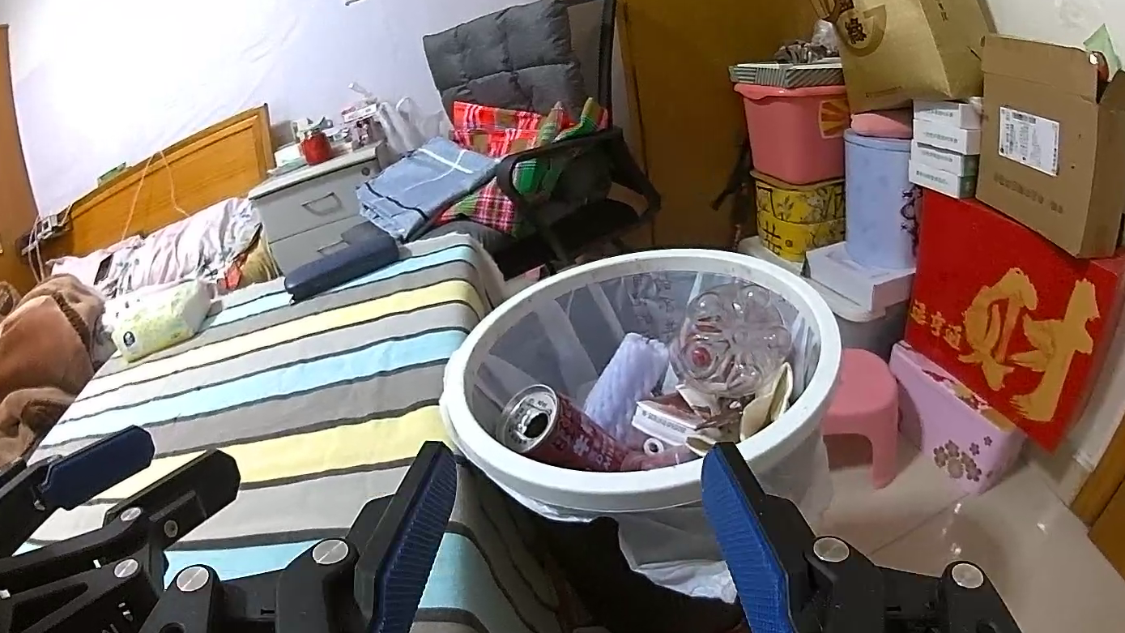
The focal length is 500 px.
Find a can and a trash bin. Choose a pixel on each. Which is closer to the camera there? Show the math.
Can: pixel (543, 426), depth ≈ 28.4 cm
Trash bin: pixel (560, 331), depth ≈ 39.4 cm
Depths: 28.4 < 39.4
Closer: can
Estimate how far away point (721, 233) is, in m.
1.15
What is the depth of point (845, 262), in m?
0.86
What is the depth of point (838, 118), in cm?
82.7
